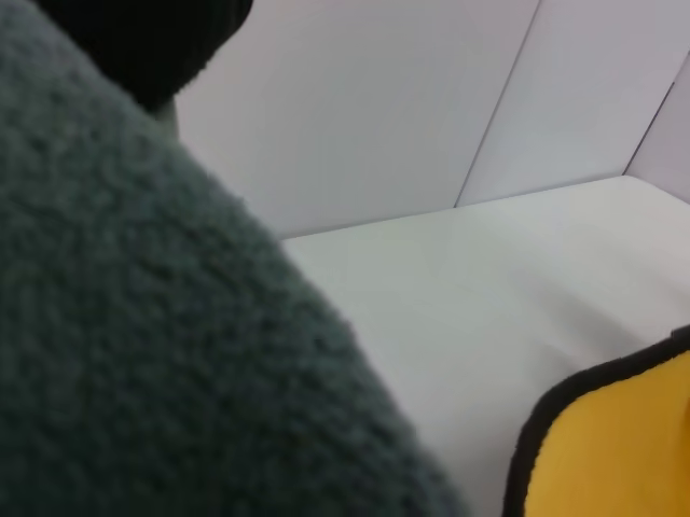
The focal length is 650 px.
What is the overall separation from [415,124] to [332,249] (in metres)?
0.127

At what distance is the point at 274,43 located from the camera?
428mm

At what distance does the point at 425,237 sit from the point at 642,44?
1.019 ft

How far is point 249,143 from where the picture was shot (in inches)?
18.38

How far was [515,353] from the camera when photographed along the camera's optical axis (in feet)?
1.539

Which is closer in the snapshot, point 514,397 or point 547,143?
point 514,397

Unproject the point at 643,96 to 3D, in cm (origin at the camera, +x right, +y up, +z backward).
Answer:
(33.8, 18.3, -73.5)

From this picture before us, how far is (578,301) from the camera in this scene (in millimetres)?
552

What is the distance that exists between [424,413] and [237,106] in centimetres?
23.4

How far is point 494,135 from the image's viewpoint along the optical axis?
0.617 meters

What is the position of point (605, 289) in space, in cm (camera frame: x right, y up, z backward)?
(23.4, -2.4, -57.9)

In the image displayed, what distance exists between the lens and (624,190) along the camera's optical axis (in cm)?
80.2

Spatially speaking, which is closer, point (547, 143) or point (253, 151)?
point (253, 151)

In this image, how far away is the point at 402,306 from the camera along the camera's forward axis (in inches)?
19.21

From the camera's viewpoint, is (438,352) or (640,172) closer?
(438,352)

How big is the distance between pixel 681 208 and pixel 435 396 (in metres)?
0.548

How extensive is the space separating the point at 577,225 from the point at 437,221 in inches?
6.25

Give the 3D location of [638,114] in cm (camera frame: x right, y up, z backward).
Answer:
(34.1, 16.7, -75.2)

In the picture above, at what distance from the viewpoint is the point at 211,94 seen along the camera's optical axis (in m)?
0.426

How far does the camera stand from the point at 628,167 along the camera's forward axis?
0.828 m

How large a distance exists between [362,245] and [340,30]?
0.581 feet
